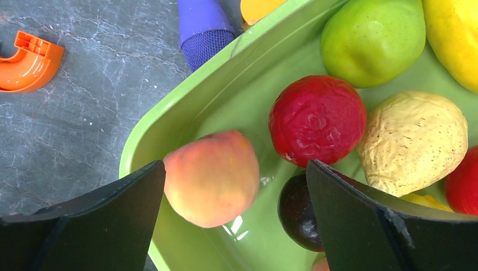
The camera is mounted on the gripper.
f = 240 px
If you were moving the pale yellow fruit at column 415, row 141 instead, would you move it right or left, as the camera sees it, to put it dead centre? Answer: Left
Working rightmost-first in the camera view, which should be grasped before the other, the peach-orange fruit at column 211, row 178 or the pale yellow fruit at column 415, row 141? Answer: The pale yellow fruit
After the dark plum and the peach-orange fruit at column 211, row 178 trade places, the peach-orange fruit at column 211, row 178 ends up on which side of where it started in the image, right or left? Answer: Right
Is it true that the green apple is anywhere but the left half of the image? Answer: Yes
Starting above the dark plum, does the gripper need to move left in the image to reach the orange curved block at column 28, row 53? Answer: Yes
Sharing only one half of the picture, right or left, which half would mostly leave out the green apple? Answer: Left
